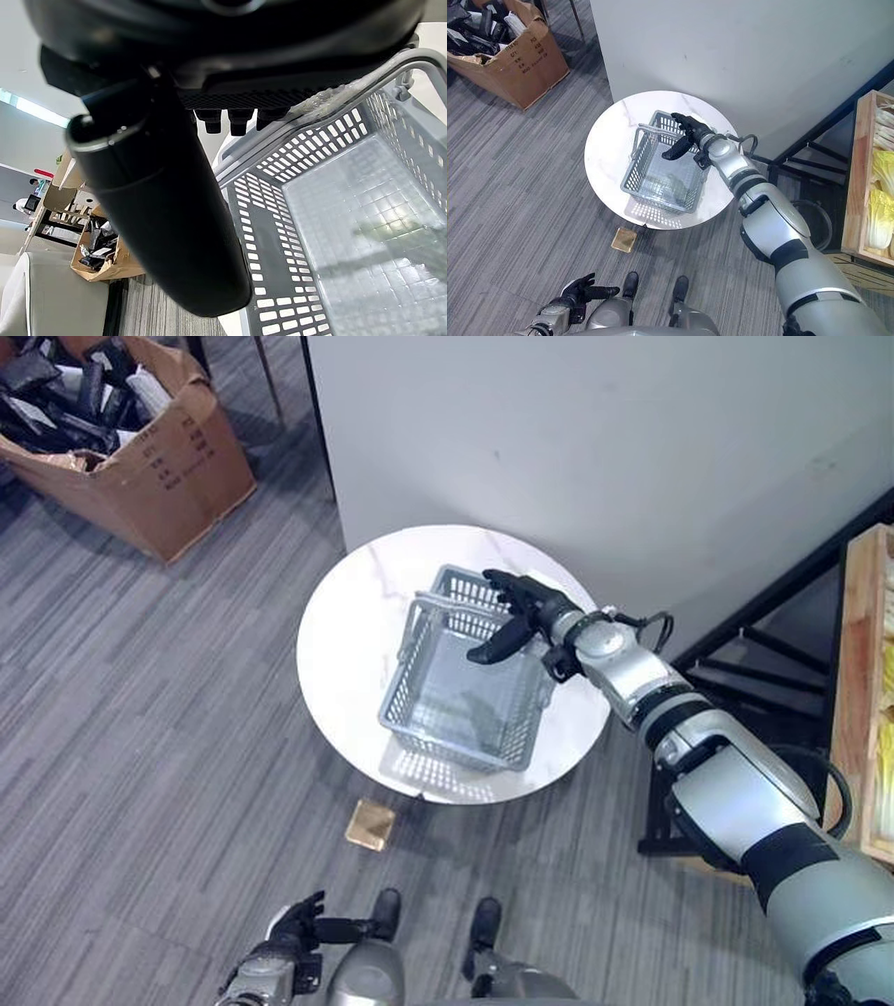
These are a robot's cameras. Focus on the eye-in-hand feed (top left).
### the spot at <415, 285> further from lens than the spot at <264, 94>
yes

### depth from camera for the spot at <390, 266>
approximately 29.6 centimeters

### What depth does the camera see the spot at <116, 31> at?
approximately 4.1 centimeters

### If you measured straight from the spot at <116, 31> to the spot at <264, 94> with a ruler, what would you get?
approximately 4.0 centimeters

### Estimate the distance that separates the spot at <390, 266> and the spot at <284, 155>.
approximately 23.6 centimeters

